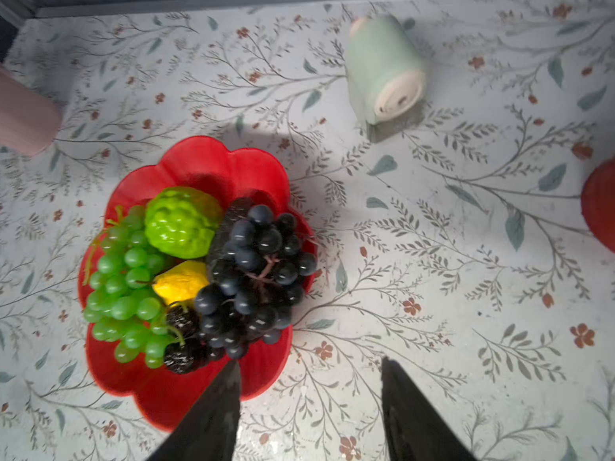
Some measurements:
farther one between the spot at column 390, row 12 and the spot at column 458, row 267:
the spot at column 390, row 12
sensor-to-spot at column 543, row 368 distance:
8 in
the spot at column 462, row 395 camera distance:
9 in
camera range to the spot at column 554, row 386:
8 in
the spot at column 549, row 276 range from camera:
9 in
measured distance the spot at column 543, row 368 to the spot at column 390, row 12:
15 in
